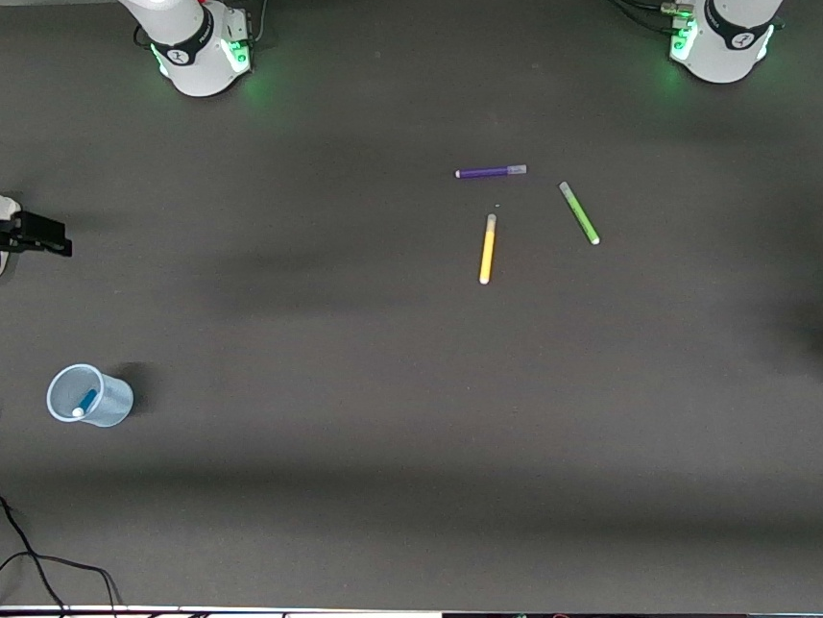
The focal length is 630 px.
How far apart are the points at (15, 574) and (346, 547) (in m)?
0.51
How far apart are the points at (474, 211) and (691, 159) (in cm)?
41.7
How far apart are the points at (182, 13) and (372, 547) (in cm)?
95.4
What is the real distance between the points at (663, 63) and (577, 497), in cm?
84.0
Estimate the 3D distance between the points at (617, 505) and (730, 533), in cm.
16.8
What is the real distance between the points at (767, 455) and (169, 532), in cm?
94.4
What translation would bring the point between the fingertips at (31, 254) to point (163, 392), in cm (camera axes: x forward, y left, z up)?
30.3, -2.2, -22.4
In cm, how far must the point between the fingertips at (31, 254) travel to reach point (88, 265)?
43.0
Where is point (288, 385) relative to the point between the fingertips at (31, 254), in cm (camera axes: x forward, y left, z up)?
30.4, -23.2, -21.3
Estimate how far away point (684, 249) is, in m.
1.11
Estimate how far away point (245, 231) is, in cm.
115.9
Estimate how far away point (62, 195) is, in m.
1.21
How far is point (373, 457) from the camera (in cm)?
100.9
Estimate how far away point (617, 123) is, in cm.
120.2
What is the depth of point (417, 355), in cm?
106.7
